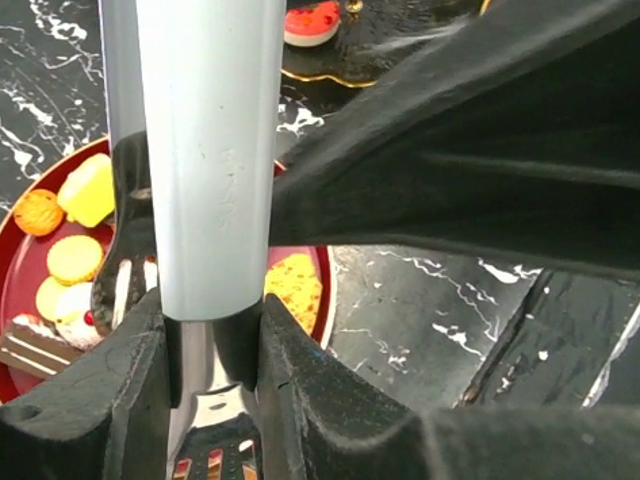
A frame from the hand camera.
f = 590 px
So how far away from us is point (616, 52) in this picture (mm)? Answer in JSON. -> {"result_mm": 85}
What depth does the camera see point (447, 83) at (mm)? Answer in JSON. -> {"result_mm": 88}
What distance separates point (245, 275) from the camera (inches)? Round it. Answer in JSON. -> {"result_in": 4}
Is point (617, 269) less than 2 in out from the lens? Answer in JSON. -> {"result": false}
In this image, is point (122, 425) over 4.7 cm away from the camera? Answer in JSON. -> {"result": true}
